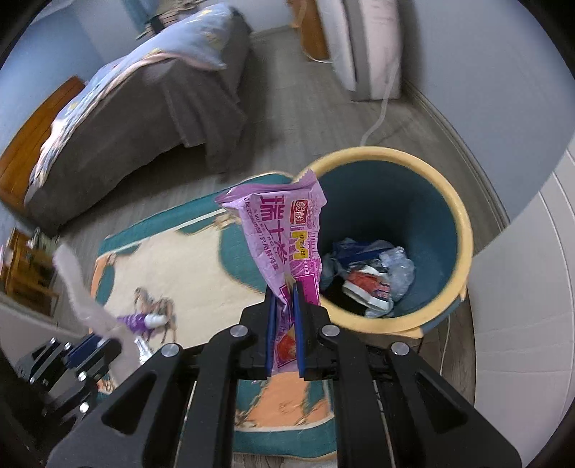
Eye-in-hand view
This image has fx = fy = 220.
How far back from the lens is the spot at column 295, row 100?
=> roughly 88.6 cm
So how far away from us is the spot at column 266, row 210 in this picture?
=> roughly 11.3 cm
Work out how much farther the spot at column 440, row 188 lies from the camera than the spot at column 380, row 367 does.
=> roughly 19.0 cm
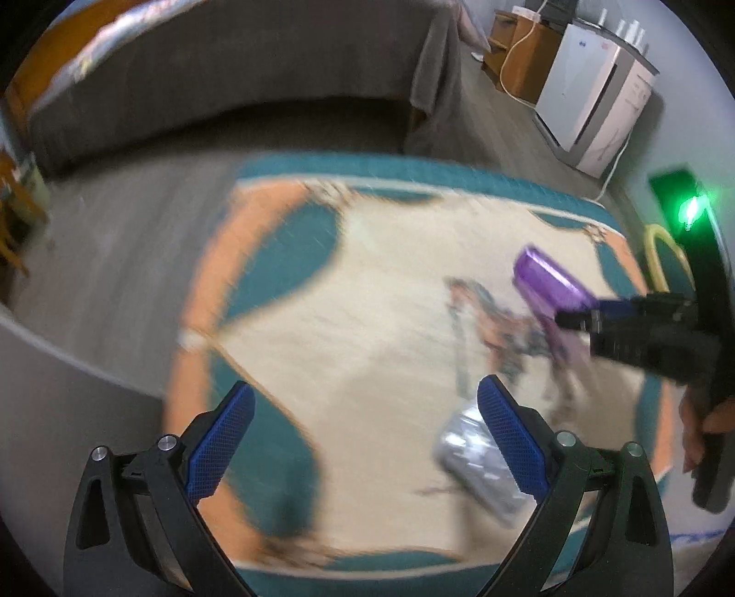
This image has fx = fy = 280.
How far back from the lens is the spot at column 285, row 216?
=> roughly 23.9 cm
So how far away from us is the spot at column 331, row 281 in this picture?
=> roughly 21.9 cm
Work out how much farther the spot at column 489, row 105 lies from the camera than the spot at column 260, row 417 does.
=> roughly 76.0 cm
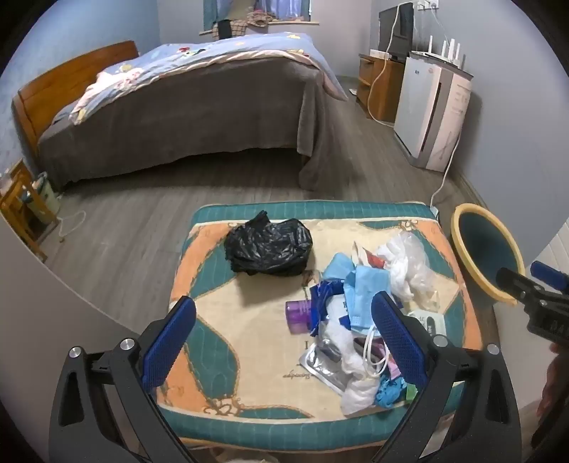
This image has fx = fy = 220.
How far back from the lens is the spot at column 236, row 383?
=> roughly 23.6 cm
So how far away from us is the spot at column 275, row 138 in this picture?
=> roughly 73.4 cm
Work out how much farther the spot at column 203, row 162 lies from the camera than the spot at column 269, row 250 does.
=> roughly 66.0 cm
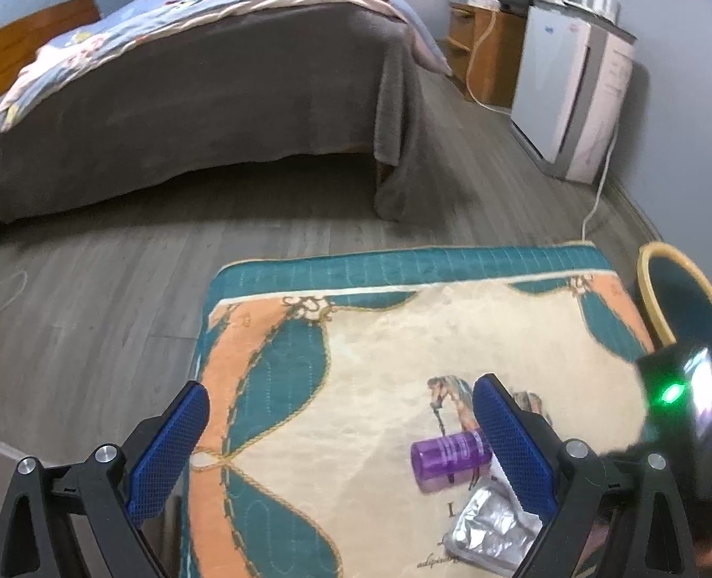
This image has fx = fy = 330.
How far back from the lens is the spot at column 467, row 153?
=> roughly 100.1 cm
So how far away from us is the spot at column 615, row 345 in this picture?
=> roughly 29.3 cm
Work out how much farther the spot at column 432, row 105 lies from the camera than the spot at column 479, row 272 does.
=> roughly 93.8 cm
